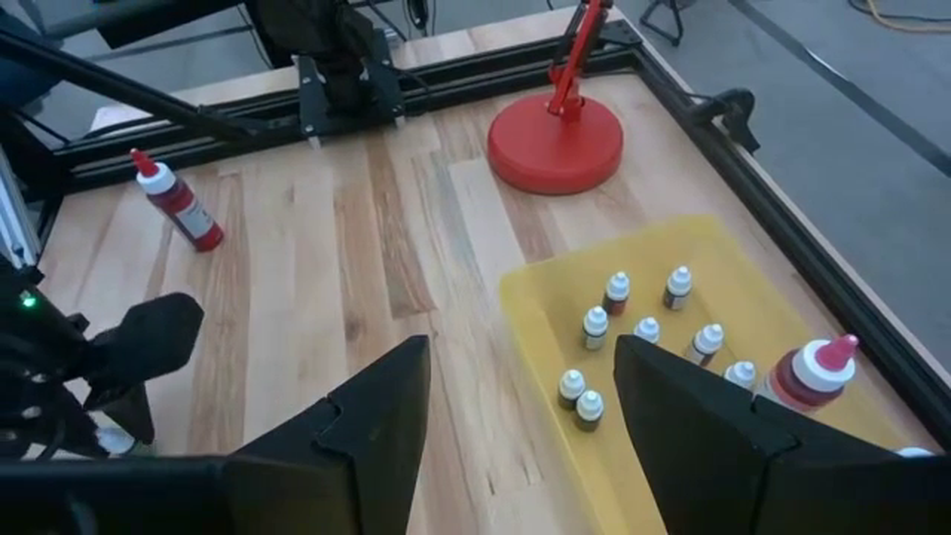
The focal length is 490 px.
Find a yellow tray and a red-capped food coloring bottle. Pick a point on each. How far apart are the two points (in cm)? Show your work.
Yellow tray: at (553, 289), depth ~ 43.5 cm
Red-capped food coloring bottle: at (170, 193), depth ~ 43.9 cm
Offset across the image ~ 36.0 cm
Depth offset = 43.9 - 43.5 = 0.4 cm
Total distance = sqrt(offset across the image**2 + depth offset**2) = sqrt(36.0**2 + 0.4**2) = 36.0 cm
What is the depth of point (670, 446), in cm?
8.2
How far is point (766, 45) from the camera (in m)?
2.103
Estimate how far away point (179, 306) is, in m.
0.318
